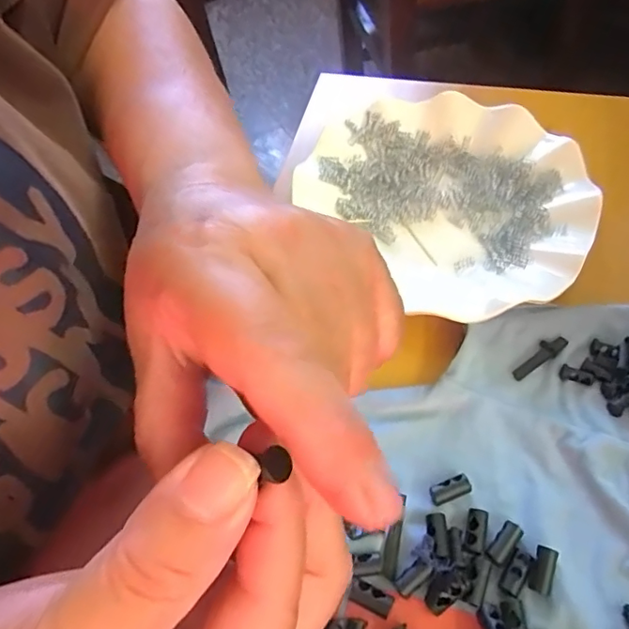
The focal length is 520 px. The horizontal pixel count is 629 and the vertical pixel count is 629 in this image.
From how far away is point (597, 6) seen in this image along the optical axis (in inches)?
42.11

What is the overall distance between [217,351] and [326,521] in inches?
2.40

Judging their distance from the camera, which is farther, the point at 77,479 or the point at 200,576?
the point at 77,479

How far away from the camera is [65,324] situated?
191 millimetres

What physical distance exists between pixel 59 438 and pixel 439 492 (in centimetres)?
15.4

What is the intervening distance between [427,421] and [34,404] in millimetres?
166

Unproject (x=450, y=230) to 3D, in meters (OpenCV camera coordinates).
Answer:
(0.088, -0.054, 0.321)

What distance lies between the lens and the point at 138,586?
113 mm

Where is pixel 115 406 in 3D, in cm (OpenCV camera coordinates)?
(-7.6, 3.6, 21.7)

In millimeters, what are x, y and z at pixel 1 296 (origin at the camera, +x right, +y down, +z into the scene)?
(-94, -6, 174)

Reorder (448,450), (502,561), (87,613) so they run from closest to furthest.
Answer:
(87,613), (502,561), (448,450)

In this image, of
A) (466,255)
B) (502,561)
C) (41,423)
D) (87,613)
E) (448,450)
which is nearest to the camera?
(87,613)

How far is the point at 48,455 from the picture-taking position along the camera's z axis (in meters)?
0.19

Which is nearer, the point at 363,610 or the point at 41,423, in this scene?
the point at 41,423

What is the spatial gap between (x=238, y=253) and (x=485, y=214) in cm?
23.3

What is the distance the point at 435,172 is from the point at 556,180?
0.08 metres

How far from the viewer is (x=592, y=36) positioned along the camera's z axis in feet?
3.59

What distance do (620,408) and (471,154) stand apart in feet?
0.63

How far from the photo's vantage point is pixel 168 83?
244 millimetres

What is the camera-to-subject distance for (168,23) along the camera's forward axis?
0.28 meters

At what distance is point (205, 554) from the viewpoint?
0.12 m

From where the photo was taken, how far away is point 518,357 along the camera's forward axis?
269mm

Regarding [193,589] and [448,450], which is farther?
[448,450]
